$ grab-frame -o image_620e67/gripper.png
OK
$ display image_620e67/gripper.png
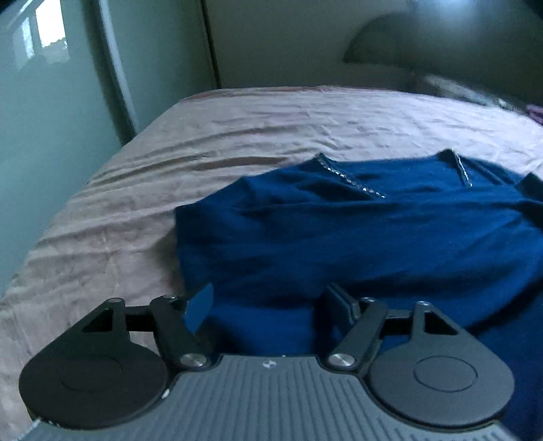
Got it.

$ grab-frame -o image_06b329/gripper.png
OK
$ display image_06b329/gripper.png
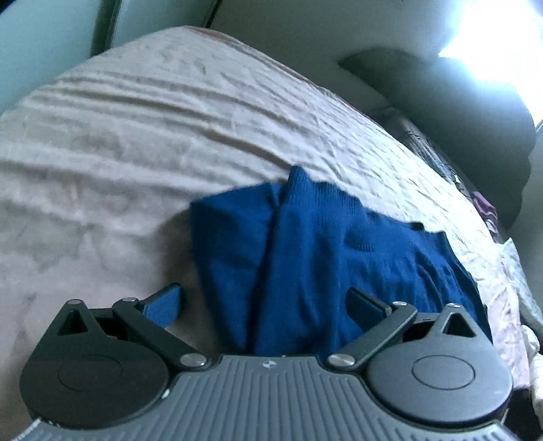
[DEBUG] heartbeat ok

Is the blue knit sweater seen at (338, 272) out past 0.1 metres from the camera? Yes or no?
yes
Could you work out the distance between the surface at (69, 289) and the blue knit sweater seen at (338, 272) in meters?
Going straight from the surface at (69, 289) to the blue knit sweater seen at (338, 272) covers 0.189 metres.
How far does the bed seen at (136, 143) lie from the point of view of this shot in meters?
The estimated depth of the bed seen at (136, 143) from the camera is 0.186 metres.
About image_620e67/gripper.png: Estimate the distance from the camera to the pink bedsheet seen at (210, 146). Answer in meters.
The distance between the lens and the pink bedsheet seen at (210, 146) is 0.330 metres.
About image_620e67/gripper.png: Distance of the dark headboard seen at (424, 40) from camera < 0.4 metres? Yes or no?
no
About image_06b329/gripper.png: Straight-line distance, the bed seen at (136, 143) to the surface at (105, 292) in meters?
The 3D distance between the bed seen at (136, 143) and the surface at (105, 292) comes to 0.129 metres.
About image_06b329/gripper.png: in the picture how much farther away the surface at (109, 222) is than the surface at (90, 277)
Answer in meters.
The surface at (109, 222) is farther from the camera than the surface at (90, 277) by 0.023 metres.
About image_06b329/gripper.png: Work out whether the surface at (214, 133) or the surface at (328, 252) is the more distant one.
Between the surface at (214, 133) and the surface at (328, 252), the object deeper in the scene is the surface at (214, 133).
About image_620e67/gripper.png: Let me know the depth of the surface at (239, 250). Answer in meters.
Relative to the camera, the surface at (239, 250) sits at a depth of 0.171 metres.
